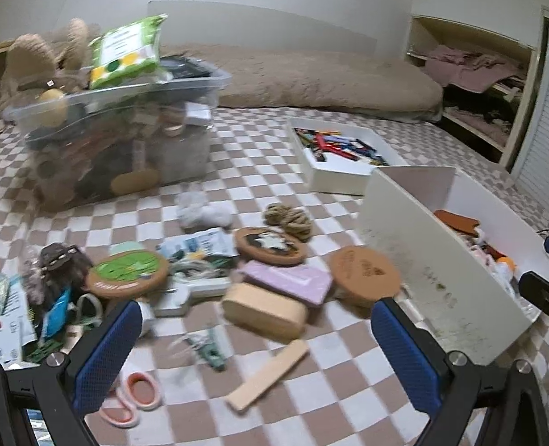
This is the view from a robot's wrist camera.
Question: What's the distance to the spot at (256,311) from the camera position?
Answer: 10.0 in.

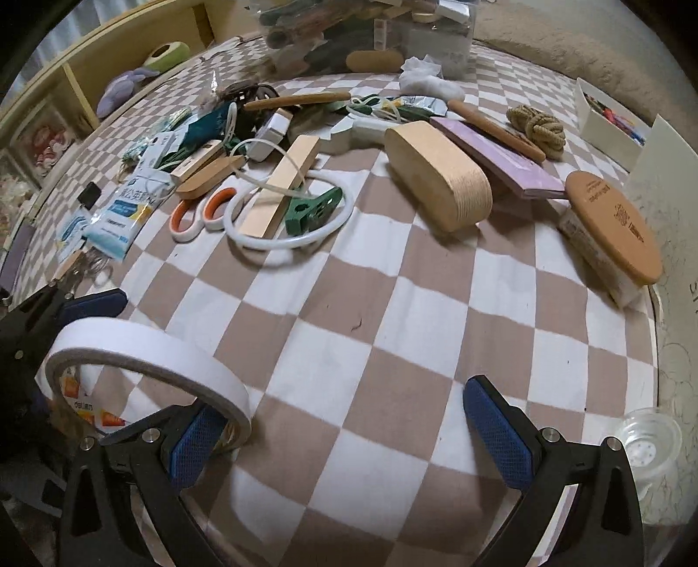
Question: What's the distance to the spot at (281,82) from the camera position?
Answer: 12.3 in.

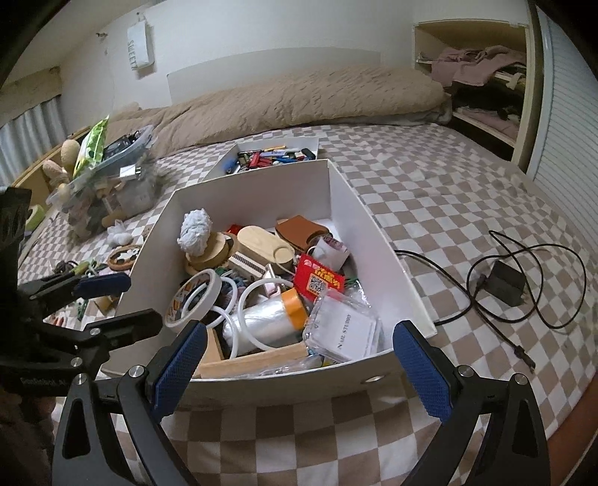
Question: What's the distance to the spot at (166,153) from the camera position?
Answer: 33.0 in.

